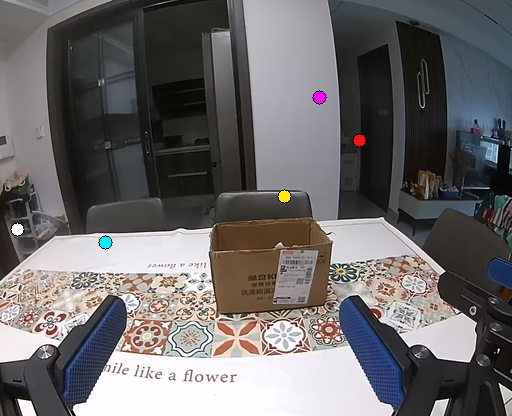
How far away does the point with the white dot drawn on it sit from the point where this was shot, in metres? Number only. 1.49
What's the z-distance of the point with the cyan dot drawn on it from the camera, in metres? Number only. 0.85
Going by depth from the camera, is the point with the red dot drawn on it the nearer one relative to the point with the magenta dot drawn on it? no
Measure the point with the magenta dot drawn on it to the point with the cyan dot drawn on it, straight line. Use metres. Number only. 1.49
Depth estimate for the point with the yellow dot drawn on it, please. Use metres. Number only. 0.98
